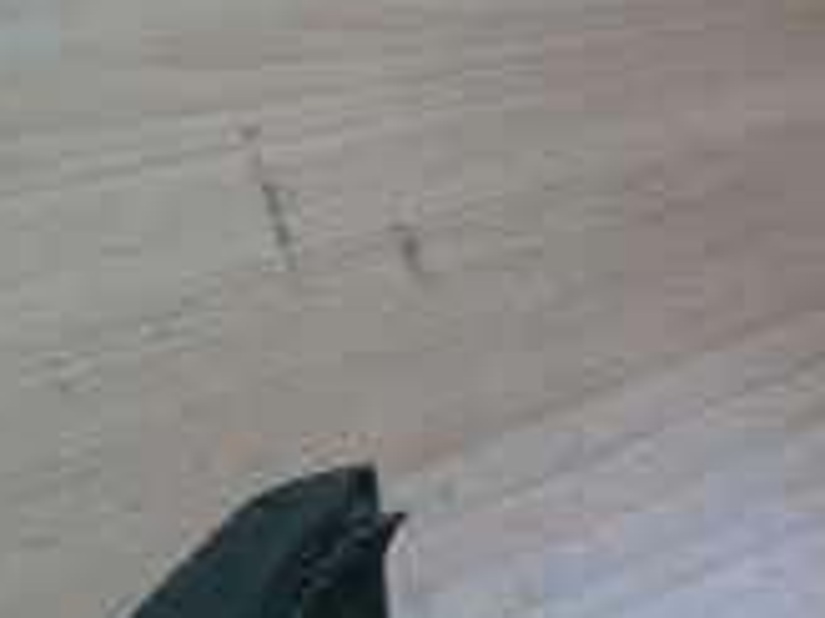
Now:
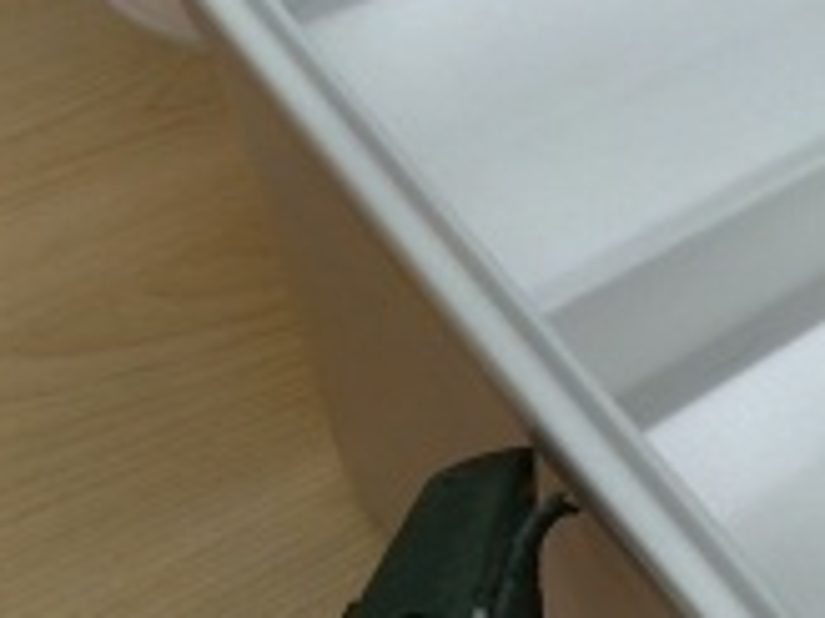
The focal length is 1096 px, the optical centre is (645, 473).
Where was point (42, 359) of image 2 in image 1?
out of view
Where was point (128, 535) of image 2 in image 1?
[688, 108]
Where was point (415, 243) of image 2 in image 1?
out of view
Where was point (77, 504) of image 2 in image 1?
[640, 75]
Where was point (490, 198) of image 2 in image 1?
out of view
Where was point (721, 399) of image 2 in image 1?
out of view
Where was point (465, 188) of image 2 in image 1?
out of view
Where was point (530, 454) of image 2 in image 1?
on the gripper
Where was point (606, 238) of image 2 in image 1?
out of view
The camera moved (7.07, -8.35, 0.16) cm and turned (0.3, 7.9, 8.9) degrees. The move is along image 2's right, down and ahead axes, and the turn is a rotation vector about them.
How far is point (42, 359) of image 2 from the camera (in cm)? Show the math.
In image 1: out of view, so can't triangulate
Depth: about 23.4 cm
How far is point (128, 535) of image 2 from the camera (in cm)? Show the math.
In image 1: (688, 108)
Lens distortion: small
Corrected for the turn = (688, 108) rotated by (-0.3, -7.9, -8.9) degrees = (480, 121)
Parallax in y = 121 - 535 = -414 px
Pixels from centre = 121 - 473 = -352 px
Depth = (focal length * move down - pixels from centre * move ahead) / parallax = (1096 * (-8.35) - (-352) * 0.16) / (-414) = (-9151.6 - (-56.32)) / (-414) = -9095.28 / (-414) = 22.0 cm
